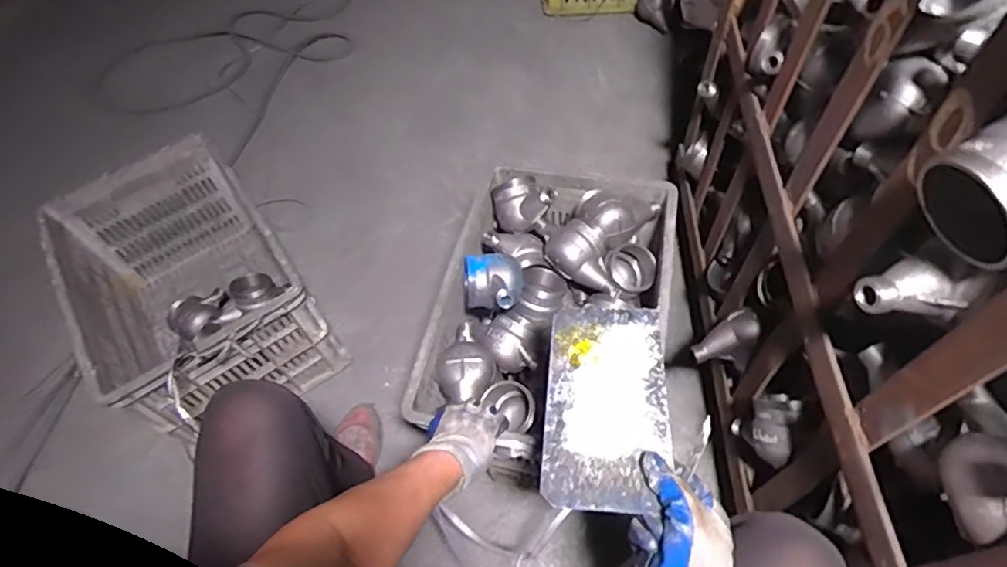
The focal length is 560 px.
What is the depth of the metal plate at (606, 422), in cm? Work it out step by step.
Edges: (618, 309), (603, 512)
Real size ≈ 20.6 cm
Apparent size = √((618 − 603)² + (512 − 309)²) = 204 px
Distance = focal length × real size ÷ apparent size = 560 × 20.6 ÷ 204 = 56.5 cm
